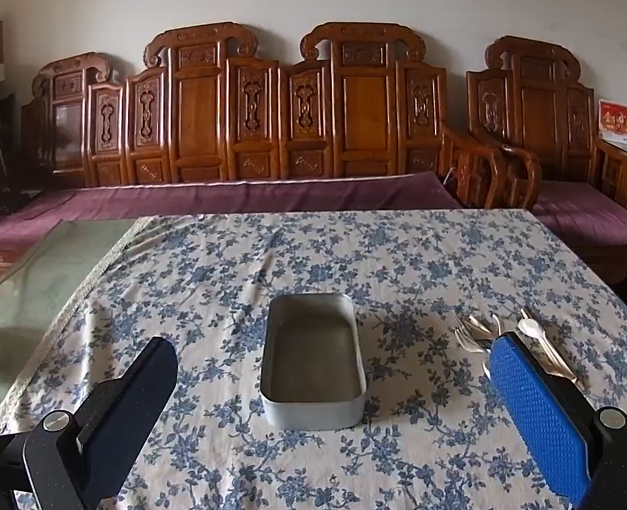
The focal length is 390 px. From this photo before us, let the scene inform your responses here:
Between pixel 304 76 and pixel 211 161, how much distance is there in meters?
0.52

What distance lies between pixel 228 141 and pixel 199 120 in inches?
6.31

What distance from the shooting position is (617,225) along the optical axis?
3.428ft

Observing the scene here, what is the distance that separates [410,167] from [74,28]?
176.2 centimetres

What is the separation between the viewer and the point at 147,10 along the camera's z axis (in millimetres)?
1369

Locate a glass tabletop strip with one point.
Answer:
(26, 292)

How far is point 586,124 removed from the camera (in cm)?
143.0

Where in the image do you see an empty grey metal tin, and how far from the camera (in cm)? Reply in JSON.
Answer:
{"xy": [313, 362], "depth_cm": 52.8}

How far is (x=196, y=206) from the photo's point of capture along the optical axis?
132.7 centimetres

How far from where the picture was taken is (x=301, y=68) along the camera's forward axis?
57.22 inches

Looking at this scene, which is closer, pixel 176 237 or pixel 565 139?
pixel 176 237

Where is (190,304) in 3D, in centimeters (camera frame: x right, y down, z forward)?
(-21.4, 8.8, 64.7)

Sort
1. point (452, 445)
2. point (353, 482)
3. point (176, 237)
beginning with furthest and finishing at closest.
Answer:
point (176, 237) → point (452, 445) → point (353, 482)

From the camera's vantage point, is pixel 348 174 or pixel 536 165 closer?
pixel 536 165

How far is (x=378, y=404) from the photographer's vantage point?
0.46 metres

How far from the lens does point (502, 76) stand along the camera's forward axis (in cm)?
141.4

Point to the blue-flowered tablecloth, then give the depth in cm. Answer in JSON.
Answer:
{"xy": [396, 261], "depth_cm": 75.6}

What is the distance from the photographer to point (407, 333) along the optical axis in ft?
1.87

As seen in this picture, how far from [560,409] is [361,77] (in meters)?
1.58

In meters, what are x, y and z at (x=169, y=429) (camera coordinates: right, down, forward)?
(-0.180, 0.217, 0.421)
